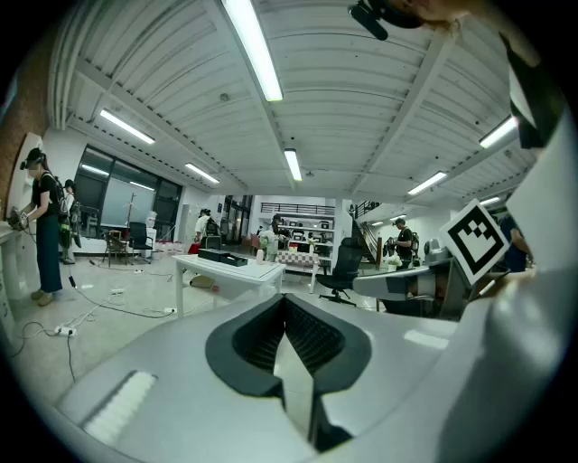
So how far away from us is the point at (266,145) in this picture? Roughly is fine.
It's about 258 cm away.
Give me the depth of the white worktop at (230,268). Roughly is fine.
The white worktop at (230,268) sits about 88 cm away.
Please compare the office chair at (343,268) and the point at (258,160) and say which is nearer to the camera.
The closer one is the office chair at (343,268).
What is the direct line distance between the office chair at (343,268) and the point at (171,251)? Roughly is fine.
Around 497 cm, point to point.
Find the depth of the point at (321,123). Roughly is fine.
186 cm from the camera.
